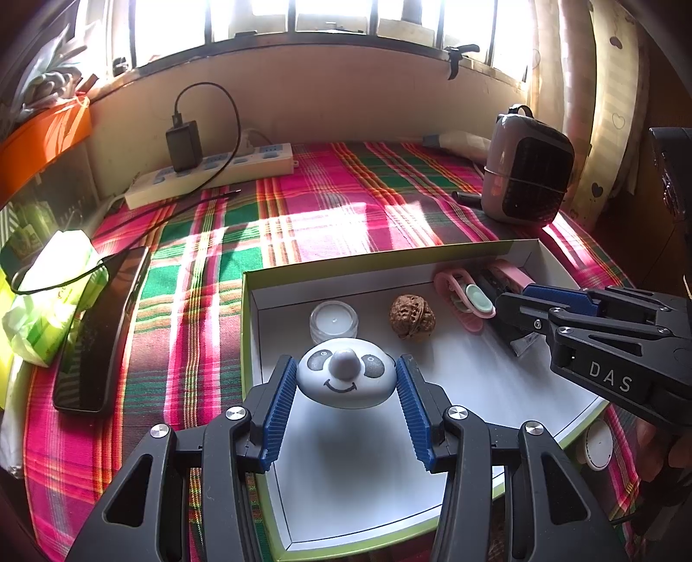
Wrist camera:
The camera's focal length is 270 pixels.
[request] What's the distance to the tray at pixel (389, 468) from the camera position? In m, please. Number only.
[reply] 0.109
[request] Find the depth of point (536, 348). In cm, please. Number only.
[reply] 15.7
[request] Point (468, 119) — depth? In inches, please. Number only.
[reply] 17.1
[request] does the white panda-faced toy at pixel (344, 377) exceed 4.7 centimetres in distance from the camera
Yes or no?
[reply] yes
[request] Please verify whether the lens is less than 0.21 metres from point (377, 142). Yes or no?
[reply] no
